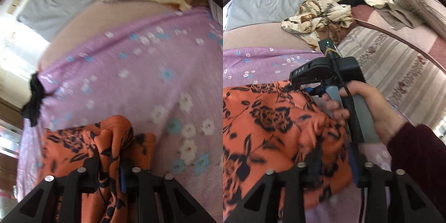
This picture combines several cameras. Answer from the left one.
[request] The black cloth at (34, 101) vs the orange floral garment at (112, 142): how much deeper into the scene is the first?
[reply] 39.4 cm
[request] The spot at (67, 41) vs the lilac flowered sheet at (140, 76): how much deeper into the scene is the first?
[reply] 13.3 cm
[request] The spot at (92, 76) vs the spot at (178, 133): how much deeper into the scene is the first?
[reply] 18.5 cm
